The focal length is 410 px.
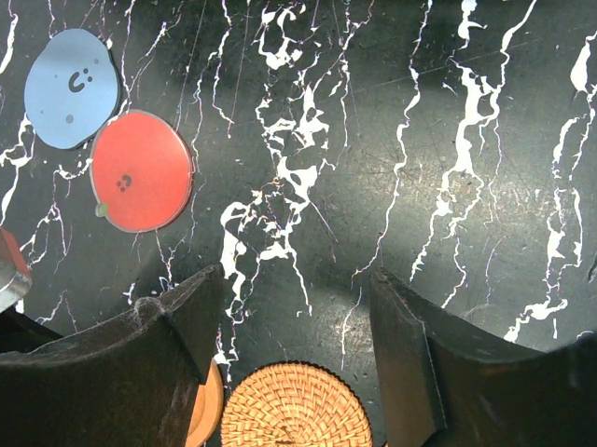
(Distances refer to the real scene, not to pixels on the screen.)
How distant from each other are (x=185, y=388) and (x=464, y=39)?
24.2 centimetres

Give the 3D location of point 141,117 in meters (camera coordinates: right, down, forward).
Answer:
(-0.113, -0.076, 0.296)

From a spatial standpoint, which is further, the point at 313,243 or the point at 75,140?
the point at 75,140

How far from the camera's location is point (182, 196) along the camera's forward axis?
0.286 metres

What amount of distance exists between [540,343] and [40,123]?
1.245 ft

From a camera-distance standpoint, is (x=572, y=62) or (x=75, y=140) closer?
(x=572, y=62)

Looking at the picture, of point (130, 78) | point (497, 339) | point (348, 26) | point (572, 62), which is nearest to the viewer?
point (497, 339)

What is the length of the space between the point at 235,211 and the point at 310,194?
5.3cm

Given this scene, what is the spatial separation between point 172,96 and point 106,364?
0.846 ft

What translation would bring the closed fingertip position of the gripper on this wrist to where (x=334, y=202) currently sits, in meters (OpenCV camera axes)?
(0.025, -0.032, 0.109)

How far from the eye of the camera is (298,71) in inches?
10.48

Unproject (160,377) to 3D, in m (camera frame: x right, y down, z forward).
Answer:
(-0.030, 0.034, 0.089)

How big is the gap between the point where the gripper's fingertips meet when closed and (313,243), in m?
0.113

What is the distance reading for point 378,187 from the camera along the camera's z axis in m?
0.251

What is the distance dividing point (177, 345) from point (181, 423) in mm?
21

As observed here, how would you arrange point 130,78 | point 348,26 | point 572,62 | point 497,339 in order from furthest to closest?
point 130,78, point 348,26, point 572,62, point 497,339

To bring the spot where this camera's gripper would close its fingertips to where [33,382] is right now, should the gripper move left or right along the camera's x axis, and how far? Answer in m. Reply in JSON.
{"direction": "left", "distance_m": 0.030}

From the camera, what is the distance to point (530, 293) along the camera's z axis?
8.94 inches

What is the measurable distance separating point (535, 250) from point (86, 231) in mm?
306

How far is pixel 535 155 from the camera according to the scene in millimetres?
228

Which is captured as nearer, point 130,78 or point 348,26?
point 348,26

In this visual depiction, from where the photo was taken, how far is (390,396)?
108mm

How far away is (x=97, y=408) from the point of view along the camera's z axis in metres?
0.063

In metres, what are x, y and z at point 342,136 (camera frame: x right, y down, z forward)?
(0.028, -0.056, 0.258)

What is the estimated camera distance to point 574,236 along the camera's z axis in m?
0.222

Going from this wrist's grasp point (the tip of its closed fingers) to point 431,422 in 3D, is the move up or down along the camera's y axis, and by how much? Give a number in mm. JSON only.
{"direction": "down", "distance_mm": 17}

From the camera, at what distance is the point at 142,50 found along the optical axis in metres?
0.298
